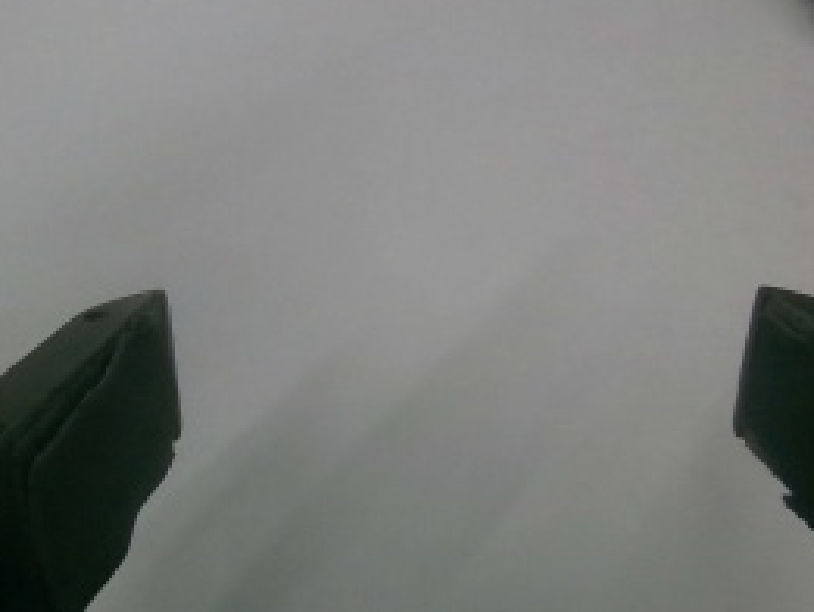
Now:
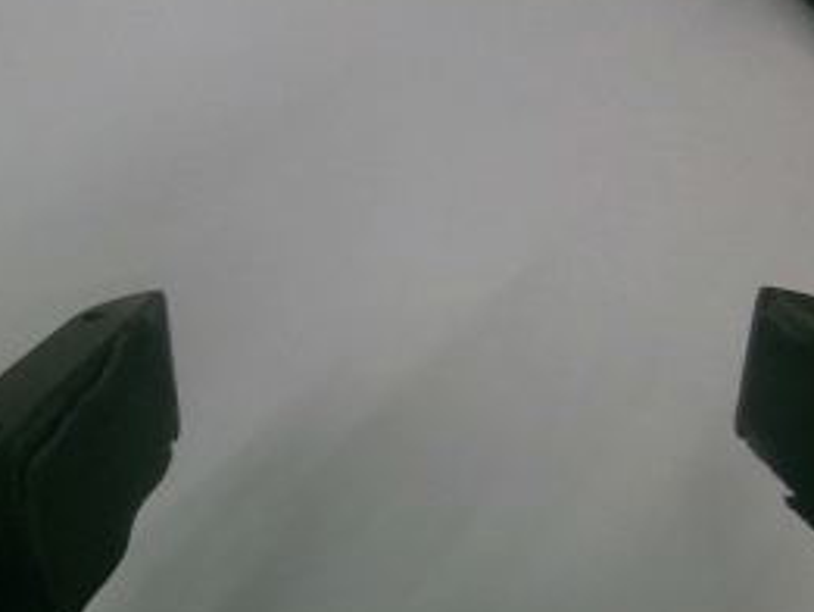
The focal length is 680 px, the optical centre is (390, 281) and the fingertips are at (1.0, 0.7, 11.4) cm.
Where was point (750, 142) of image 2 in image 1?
[746, 137]
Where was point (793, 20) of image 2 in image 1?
[790, 6]
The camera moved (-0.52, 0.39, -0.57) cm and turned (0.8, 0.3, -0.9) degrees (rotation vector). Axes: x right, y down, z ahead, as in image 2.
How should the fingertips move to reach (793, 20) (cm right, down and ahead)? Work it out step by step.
Match in image 1: (790, 6)
Lens distortion: small
Without the rotation = (790, 6) rotated by (-0.8, -0.3, 0.9) degrees = (787, 24)
Shift in x = 787 − 793 = -6 px, too small to triangulate
Depth ≈ 22.4 cm
Right of the camera ≈ 13.5 cm
Down from the camera ≈ -8.7 cm
From the fingertips = (right, down, depth) − fingertips = (13.5, -8.7, 22.4) − (1.0, 0.7, 11.4) = (12.5, -9.4, 11.0) cm
Between the fingers? no
